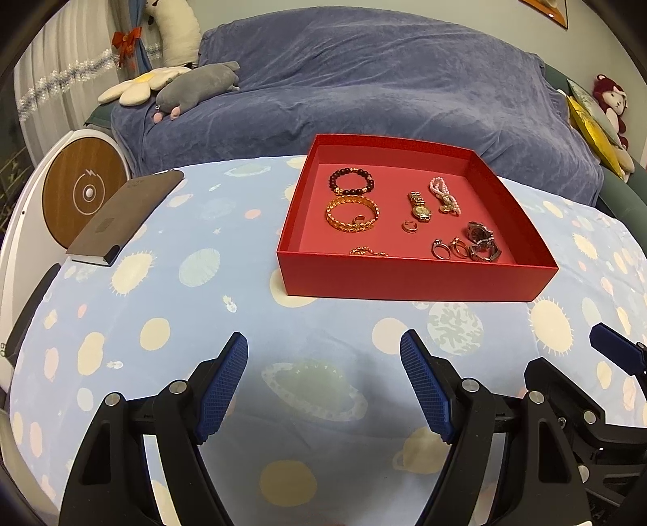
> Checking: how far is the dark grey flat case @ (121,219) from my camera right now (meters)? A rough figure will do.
0.27
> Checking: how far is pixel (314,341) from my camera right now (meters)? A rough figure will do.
0.18
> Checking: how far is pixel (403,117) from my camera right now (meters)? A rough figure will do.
0.65
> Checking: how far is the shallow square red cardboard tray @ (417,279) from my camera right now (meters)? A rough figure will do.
0.17
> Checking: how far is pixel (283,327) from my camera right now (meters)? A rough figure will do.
0.18
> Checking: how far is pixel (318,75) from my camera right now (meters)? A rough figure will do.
0.86
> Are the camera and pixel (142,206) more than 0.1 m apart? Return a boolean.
True
